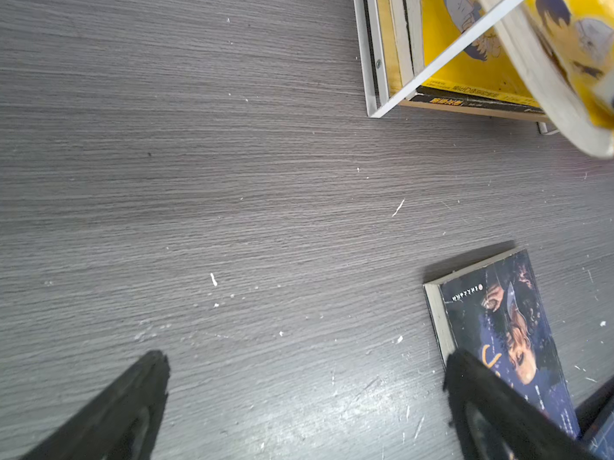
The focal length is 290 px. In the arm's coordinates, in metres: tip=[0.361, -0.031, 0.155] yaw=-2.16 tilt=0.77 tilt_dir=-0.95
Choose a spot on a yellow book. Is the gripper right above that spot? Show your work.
Yellow book: at (480, 72)
Spot straight below the gripper: (242, 320)
Error right in the image ≈ 0.205 m
Error up in the image ≈ 0.207 m
Image right, in the arm's axes = (cos(yaw), sin(yaw)) = (cos(-2.16), sin(-2.16)) = (-0.556, -0.831)
Image up, in the arm's axes = (-sin(yaw), cos(yaw)) = (0.831, -0.556)
Move = error right * image right + error up * image up = 0.205 * (-0.556, -0.831) + 0.207 * (0.831, -0.556) = (0.058, -0.285) m
Goal = tip + move = (0.361, -0.031) + (0.058, -0.285) = (0.419, -0.316) m
Length of the move = sqrt(0.058^2 + (-0.285)^2) = 0.291 m
Lined up (within 0.02 m)? 0.291 >= 0.02, so no
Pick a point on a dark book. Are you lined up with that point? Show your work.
Dark book: at (482, 301)
Spot straight below the gripper: (242, 320)
Error right in the image ≈ 0.234 m
Error up in the image ≈ 0.007 m
Image right, in the arm's axes = (cos(yaw), sin(yaw)) = (cos(-2.16), sin(-2.16)) = (-0.556, -0.831)
Image up, in the arm's axes = (-sin(yaw), cos(yaw)) = (0.831, -0.556)
Move = error right * image right + error up * image up = 0.234 * (-0.556, -0.831) + 0.007 * (0.831, -0.556) = (-0.124, -0.198) m
Goal = tip + move = (0.361, -0.031) + (-0.124, -0.198) = (0.237, -0.229) m
Length of the move = sqrt((-0.124)^2 + (-0.198)^2) = 0.234 m
Lined up (within 0.02 m)? 0.234 >= 0.02, so no
